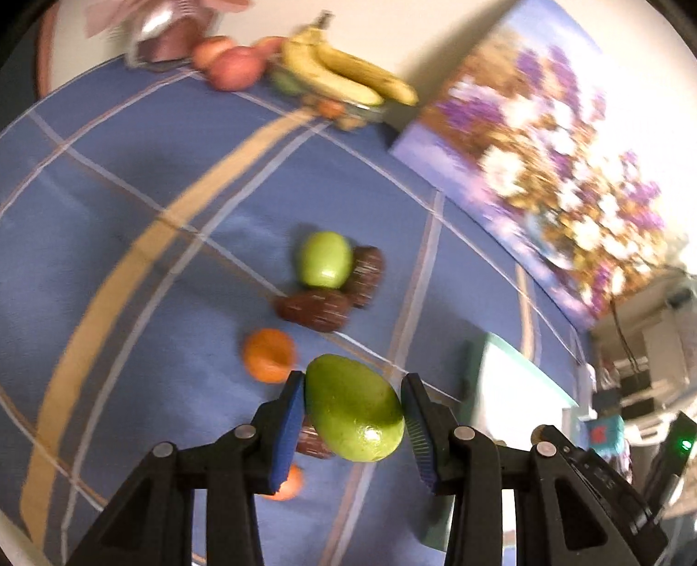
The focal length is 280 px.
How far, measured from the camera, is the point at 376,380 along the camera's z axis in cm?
10.9

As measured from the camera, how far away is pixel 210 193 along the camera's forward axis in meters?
0.227

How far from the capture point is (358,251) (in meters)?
0.243

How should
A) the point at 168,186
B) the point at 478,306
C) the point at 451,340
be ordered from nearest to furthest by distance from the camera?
the point at 168,186 → the point at 451,340 → the point at 478,306

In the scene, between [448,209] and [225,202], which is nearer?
[225,202]

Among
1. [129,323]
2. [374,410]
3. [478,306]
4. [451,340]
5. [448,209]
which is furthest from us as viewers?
[448,209]

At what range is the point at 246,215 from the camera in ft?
0.772

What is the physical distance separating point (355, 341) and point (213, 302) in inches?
4.64

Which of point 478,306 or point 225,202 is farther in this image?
point 478,306

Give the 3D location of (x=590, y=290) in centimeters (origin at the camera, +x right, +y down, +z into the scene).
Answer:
(50.5, 0.3, 43.0)

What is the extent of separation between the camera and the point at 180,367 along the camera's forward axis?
159mm

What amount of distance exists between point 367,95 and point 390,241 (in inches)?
8.80

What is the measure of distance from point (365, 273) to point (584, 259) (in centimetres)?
46.4

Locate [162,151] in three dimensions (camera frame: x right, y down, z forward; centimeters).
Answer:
(-18.9, -13.9, 22.1)

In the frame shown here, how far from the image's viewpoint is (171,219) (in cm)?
20.0

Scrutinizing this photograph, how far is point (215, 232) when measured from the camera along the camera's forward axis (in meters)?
0.214

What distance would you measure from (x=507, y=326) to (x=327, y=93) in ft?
1.327

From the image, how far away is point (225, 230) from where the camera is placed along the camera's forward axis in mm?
219

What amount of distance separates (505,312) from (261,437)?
14.80 inches

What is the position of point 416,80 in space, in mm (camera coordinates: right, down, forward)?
(110, -338, 369)

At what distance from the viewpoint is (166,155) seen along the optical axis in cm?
22.2

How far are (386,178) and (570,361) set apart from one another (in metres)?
0.501

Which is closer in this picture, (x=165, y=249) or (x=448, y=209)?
(x=165, y=249)
